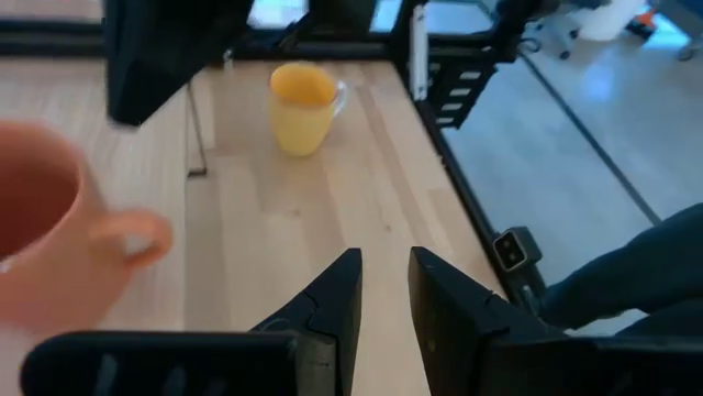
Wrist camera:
If this photo were rotated a quarter turn clockwise, would the orange mug at x=67, y=263 end up below or above the yellow mug at x=309, y=95?
above
Would a leftward sideways sweep of the gripper, in the camera's view, be the direction that could clip the orange mug at x=67, y=263?
yes
If the yellow mug at x=309, y=95 and the orange mug at x=67, y=263 were towed in a line straight toward the camera, would the orange mug at x=67, y=263 be in front?
yes
If the two objects were actually the same size, which would look bigger in the image, the yellow mug at x=309, y=95 or the orange mug at x=67, y=263?
the orange mug
